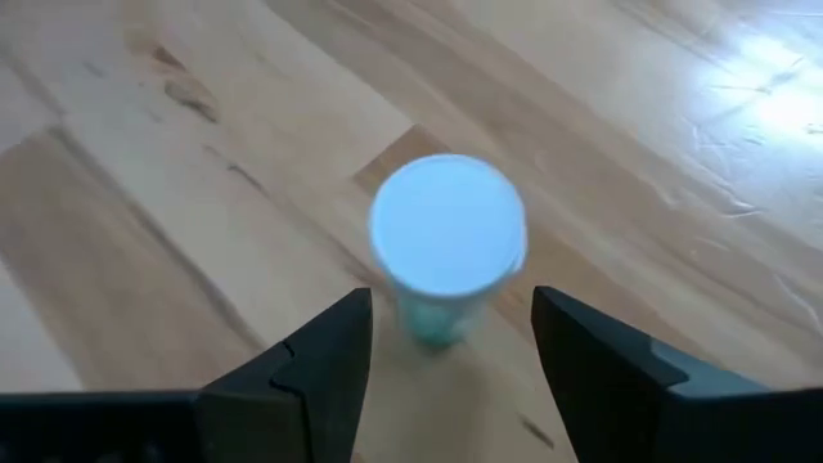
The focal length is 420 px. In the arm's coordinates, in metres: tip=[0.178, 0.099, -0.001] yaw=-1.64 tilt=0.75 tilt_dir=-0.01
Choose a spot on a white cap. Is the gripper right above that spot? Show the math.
White cap: at (448, 242)
Where the gripper would land: (459, 302)
Offset right in the image ≈ -0.003 m
Offset up in the image ≈ 0.001 m
Image right, in the arm's axes = (cos(yaw), sin(yaw)) = (cos(-1.64), sin(-1.64)) = (-0.069, -0.998)
Image up, in the arm's axes = (-sin(yaw), cos(yaw)) = (0.998, -0.069)
Move = offset right · image right + offset up · image up = -0.003 · (-0.069, -0.998) + 0.001 · (0.998, -0.069) = (0.001, 0.003) m
New position = tip + move = (0.178, 0.099) + (0.001, 0.003) = (0.179, 0.102) m
Distance to move = √(0.001² + 0.003²) = 0.003 m
Lined up (within 0.02 m)? 0.003 < 0.02, so yes
